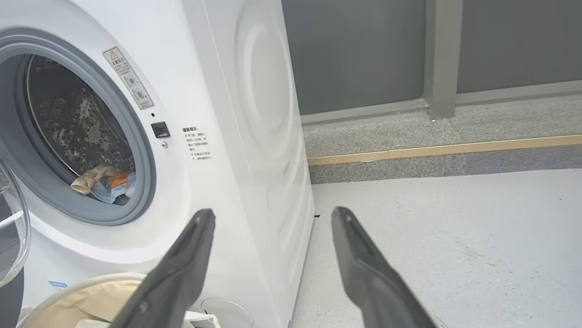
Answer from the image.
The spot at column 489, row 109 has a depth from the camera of 116.8 centimeters.
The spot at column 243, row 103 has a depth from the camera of 45.6 centimeters.
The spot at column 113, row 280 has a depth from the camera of 56.9 centimeters.
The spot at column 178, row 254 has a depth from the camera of 8.9 centimeters.
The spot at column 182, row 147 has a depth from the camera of 40.0 centimeters.
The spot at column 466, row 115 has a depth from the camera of 116.0 centimeters.
